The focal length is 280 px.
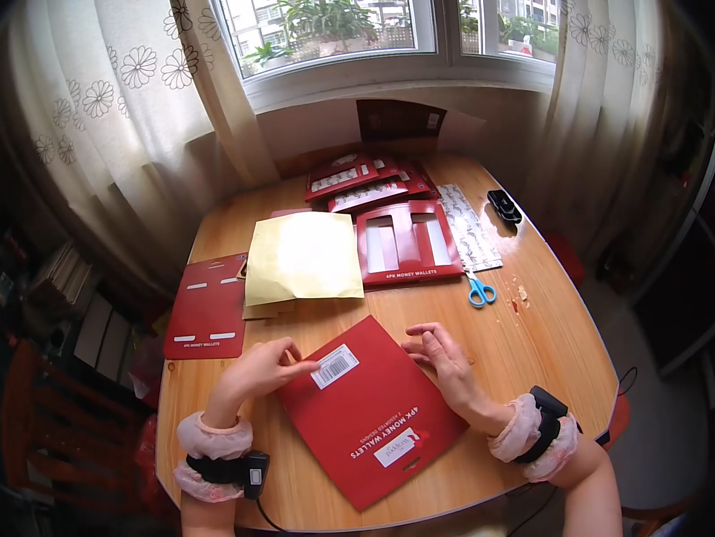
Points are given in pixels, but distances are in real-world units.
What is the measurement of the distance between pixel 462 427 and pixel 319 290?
0.320 meters

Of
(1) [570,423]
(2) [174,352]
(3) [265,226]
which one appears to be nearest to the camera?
(1) [570,423]

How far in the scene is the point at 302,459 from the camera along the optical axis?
0.319 m

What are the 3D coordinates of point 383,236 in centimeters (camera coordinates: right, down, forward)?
(5.4, -6.7, 57.4)

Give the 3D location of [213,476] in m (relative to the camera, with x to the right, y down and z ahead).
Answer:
(-0.169, 0.251, 0.226)

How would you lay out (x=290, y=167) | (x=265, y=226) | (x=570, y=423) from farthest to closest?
(x=290, y=167) > (x=265, y=226) > (x=570, y=423)

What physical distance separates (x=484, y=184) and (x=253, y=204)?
64.1cm

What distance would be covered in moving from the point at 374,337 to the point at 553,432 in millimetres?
308

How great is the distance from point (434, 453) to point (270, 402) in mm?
253

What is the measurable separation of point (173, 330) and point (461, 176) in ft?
2.682

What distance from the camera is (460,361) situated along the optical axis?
12.14 inches

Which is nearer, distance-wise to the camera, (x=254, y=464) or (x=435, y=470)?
(x=254, y=464)

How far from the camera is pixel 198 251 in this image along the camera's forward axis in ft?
2.055

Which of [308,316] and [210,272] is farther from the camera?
[210,272]

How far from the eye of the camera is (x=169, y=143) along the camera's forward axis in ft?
1.798

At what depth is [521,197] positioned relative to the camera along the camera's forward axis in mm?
874

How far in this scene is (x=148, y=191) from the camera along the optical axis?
666 millimetres

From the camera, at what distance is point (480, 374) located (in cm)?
37.0

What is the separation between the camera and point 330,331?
0.454m

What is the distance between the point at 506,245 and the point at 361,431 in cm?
45.3

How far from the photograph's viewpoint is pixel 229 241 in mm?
634

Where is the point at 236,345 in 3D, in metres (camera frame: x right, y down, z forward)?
(-0.220, 0.141, 0.455)

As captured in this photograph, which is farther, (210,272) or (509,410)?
(210,272)
